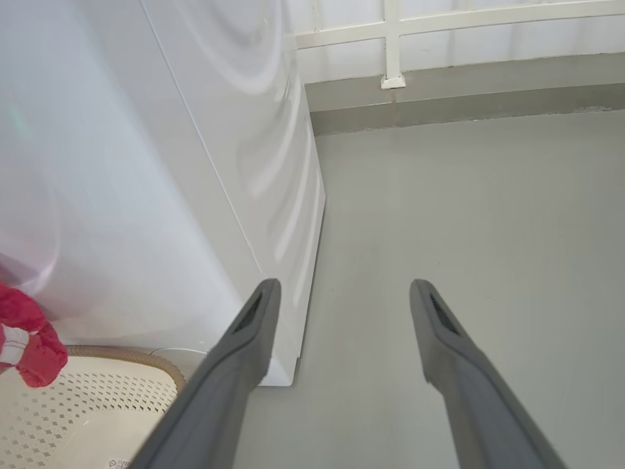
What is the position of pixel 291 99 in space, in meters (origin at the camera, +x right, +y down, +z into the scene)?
(-0.031, -0.202, 0.514)

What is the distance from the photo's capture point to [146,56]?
19.5 centimetres

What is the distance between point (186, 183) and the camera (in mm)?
227

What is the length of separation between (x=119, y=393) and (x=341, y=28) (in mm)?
1038

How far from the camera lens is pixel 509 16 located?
0.895 meters

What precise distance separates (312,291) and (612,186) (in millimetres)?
648

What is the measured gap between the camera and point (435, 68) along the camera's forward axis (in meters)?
1.109

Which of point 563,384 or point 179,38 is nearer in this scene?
point 179,38

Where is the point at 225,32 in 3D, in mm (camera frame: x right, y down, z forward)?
(-74, -172, 298)

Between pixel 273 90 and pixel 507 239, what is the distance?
472 millimetres

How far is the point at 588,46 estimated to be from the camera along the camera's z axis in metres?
0.977

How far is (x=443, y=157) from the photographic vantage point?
2.716 ft

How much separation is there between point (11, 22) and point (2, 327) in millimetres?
257

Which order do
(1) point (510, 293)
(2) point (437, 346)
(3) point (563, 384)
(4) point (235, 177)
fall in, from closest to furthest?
(2) point (437, 346) < (4) point (235, 177) < (3) point (563, 384) < (1) point (510, 293)

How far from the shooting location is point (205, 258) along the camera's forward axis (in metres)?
0.257

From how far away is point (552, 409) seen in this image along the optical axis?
35.6 centimetres

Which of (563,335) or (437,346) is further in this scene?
(563,335)

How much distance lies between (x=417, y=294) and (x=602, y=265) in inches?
23.34

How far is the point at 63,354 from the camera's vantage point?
0.337m

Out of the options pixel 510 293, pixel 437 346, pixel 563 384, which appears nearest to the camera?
pixel 437 346

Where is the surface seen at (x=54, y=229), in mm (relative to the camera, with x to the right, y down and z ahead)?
(-198, -4, 260)

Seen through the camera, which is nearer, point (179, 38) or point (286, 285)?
point (179, 38)

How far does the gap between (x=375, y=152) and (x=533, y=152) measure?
1.274 ft
